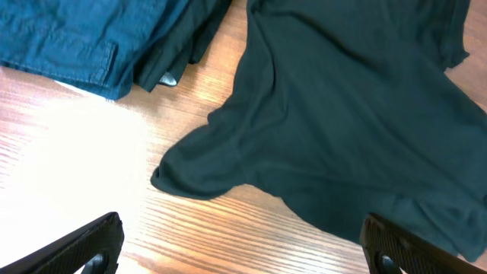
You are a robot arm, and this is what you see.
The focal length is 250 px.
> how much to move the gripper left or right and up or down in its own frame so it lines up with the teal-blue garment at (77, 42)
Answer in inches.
6.4 inches left; 2.0 inches up
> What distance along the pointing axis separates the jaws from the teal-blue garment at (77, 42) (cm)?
18.4 centimeters
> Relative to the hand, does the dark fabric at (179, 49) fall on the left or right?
left
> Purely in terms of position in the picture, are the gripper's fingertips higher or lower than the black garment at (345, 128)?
lower
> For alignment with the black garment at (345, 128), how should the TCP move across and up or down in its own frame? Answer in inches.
6.1 inches right; 3.2 inches down
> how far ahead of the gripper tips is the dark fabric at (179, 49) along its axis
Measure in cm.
23.4 centimeters
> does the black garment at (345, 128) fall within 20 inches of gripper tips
yep
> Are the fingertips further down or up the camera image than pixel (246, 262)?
up
